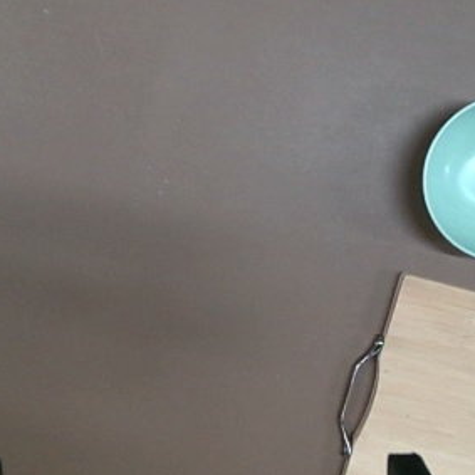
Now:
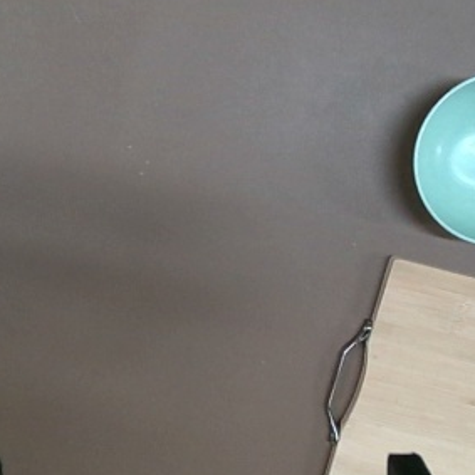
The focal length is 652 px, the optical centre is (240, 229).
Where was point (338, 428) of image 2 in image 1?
[350, 442]
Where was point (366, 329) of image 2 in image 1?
[378, 344]
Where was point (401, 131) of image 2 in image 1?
[410, 152]
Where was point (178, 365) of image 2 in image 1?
[195, 378]
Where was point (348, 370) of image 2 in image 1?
[360, 384]
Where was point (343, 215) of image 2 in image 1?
[354, 233]
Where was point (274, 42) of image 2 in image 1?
[288, 68]
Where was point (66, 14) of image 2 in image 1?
[90, 41]
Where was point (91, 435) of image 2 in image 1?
[109, 448]
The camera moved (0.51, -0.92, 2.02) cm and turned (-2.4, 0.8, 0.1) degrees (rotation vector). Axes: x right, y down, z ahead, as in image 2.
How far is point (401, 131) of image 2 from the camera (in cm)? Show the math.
Same point in image 1: (410, 152)
Lens distortion: small
Corrected for the turn = (410, 152) rotated by (2.4, -0.8, -0.1) degrees = (401, 124)
Disparity in y = 124 - 131 = -7 px, too small to triangulate
Depth ≈ 54.5 cm
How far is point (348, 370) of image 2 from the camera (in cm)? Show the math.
Same point in image 1: (360, 384)
Lens distortion: small
Corrected for the turn = (360, 384) rotated by (2.4, -0.8, -0.1) degrees = (350, 355)
Disparity in y = 355 - 370 = -15 px
Pixels from centre = 355 - 229 = 126 px
Depth = (focal length × move down - pixels from centre × move ahead) / disparity = (652 × (-0.92) - 126 × 2.02) / (-15) = (-599.84 - 254.52) / (-15) = -854.36 / (-15) = 57.0 cm
